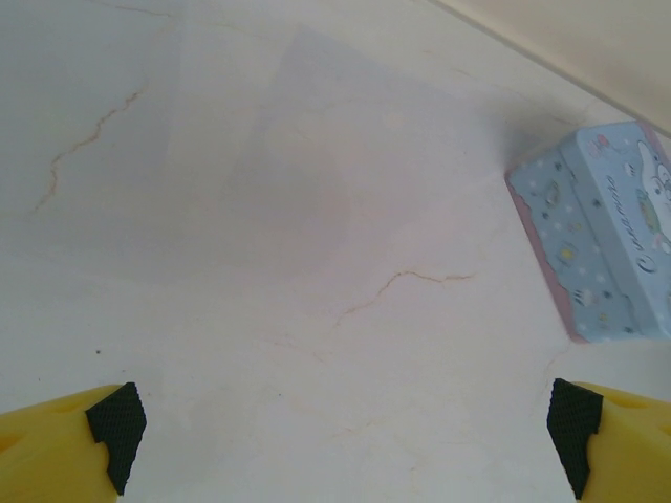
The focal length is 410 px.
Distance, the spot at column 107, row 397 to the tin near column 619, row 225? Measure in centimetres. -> 34.8 cm.
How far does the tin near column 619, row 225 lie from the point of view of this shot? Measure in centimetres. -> 30.9 cm.
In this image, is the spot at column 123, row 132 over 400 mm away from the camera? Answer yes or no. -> No.
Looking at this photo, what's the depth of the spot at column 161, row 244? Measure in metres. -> 0.237 m.
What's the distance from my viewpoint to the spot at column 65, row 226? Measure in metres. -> 0.219 m.
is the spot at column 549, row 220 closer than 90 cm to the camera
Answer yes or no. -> Yes.
